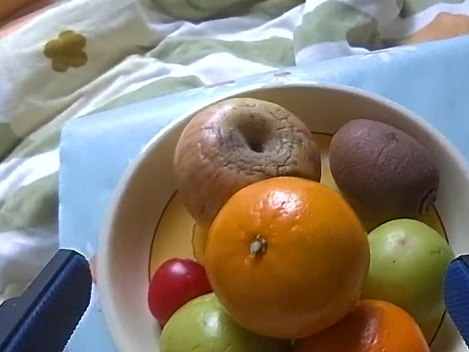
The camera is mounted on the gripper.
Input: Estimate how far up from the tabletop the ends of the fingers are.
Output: 3.7 inches
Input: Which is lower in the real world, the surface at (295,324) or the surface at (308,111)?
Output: the surface at (308,111)
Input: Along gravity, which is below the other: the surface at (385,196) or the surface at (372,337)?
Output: the surface at (385,196)
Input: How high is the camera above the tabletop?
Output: 8.6 inches
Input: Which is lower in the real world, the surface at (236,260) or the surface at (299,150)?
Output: the surface at (299,150)
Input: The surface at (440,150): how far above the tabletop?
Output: 1.3 inches
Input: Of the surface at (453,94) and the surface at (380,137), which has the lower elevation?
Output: the surface at (453,94)
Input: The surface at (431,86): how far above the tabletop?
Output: 0.0 inches
